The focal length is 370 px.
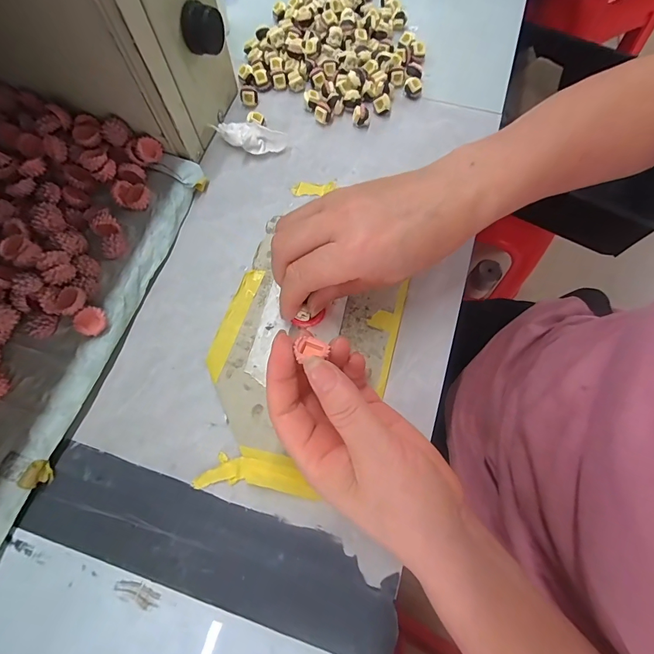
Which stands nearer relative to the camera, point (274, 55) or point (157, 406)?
point (157, 406)

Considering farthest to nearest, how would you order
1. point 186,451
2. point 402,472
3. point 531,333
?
1. point 531,333
2. point 186,451
3. point 402,472

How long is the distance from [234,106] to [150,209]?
0.465 feet

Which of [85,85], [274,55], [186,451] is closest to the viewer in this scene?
[186,451]

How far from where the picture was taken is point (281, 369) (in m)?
0.202

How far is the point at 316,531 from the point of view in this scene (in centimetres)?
22.8

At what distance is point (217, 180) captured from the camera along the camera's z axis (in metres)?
0.325

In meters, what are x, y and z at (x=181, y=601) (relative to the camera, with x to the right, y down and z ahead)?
(-0.085, 0.161, 0.215)

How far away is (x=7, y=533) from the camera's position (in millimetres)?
224

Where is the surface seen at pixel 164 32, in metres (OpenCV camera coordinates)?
(-0.111, -0.201, 0.251)

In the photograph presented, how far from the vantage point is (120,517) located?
0.764 ft

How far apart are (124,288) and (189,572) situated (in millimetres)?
197

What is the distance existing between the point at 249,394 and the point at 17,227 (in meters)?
0.206

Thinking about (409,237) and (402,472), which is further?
(409,237)

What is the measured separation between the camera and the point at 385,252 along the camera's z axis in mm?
209

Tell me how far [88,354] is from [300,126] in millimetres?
267

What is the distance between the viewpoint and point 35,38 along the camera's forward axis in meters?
0.249

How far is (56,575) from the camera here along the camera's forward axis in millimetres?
221

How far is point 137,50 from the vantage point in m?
0.234

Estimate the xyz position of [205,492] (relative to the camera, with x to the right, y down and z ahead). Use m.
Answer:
(-0.079, 0.107, 0.238)

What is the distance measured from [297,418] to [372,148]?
254mm

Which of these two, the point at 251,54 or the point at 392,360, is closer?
the point at 392,360

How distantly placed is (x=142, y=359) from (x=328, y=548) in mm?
182
